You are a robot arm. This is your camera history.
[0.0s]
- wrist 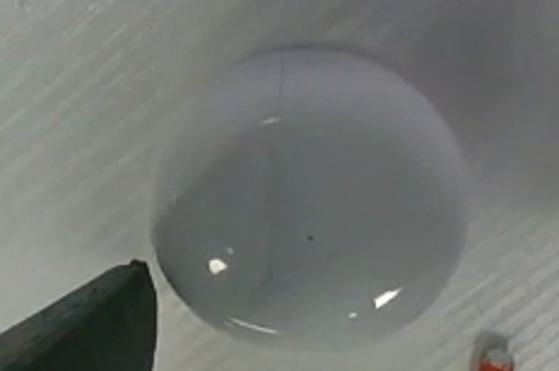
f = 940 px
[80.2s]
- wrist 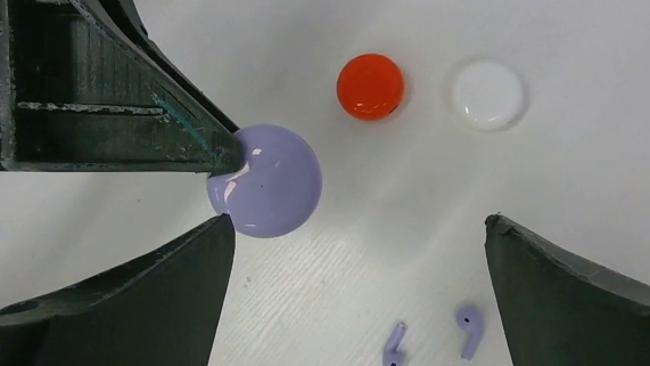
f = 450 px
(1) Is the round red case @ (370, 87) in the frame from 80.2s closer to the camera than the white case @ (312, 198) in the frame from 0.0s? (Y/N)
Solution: N
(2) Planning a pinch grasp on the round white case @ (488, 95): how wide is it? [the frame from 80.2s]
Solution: ~4.9 cm
